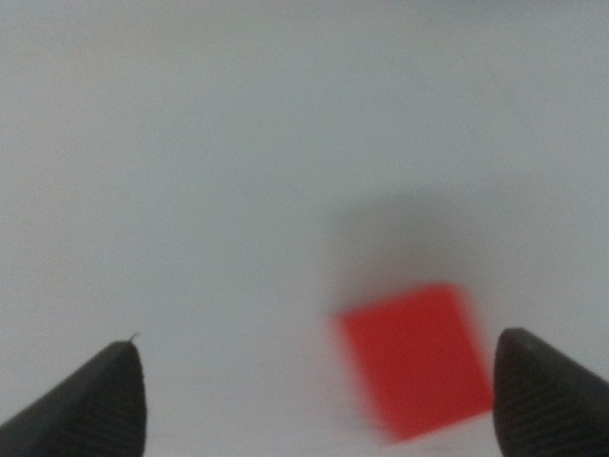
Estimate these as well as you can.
[INFO] farthest of the spot at pixel column 38, row 154 and the red cube at pixel column 418, row 359: The spot at pixel column 38, row 154.
[INFO] estimated depth of the spot at pixel column 217, row 415: 0.268 m.
[INFO] the spot at pixel column 576, row 317 depth estimate: 0.272 m.
[INFO] Distance (the spot at pixel column 38, row 154, the red cube at pixel column 418, row 359): 0.201 m.
[INFO] distance camera to the spot at pixel column 166, row 414: 0.269 m.
